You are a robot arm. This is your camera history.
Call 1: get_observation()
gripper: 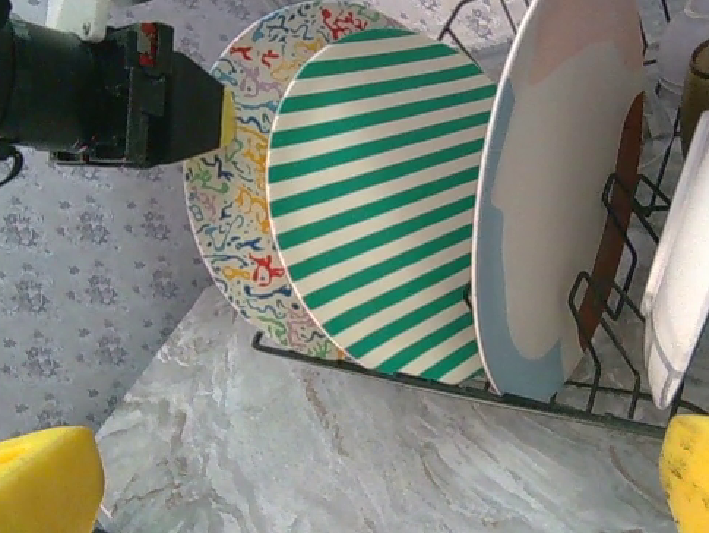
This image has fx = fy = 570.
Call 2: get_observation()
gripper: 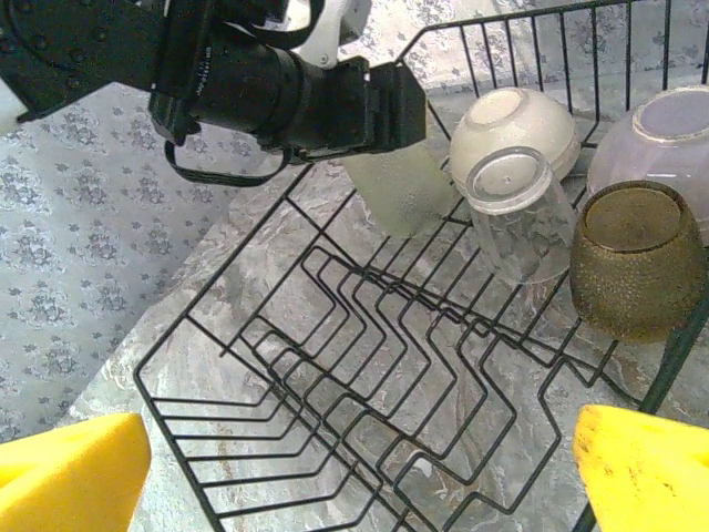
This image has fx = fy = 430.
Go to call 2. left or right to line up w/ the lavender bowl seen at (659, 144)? Right
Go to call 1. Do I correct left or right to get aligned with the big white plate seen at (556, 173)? Right
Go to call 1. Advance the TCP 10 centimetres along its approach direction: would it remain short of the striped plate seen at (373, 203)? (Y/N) Y
